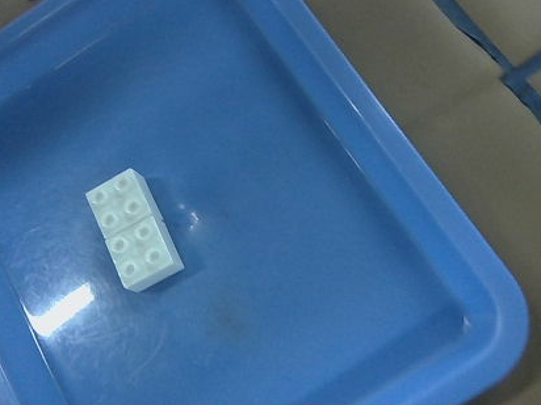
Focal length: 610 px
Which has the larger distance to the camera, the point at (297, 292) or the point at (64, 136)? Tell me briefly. The point at (64, 136), by depth.
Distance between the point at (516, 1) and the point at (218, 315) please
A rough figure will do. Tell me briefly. About 251 mm, straight-line.
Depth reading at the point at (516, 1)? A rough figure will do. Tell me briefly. About 360 mm from the camera.
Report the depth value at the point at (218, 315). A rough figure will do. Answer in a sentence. Its depth is about 347 mm.
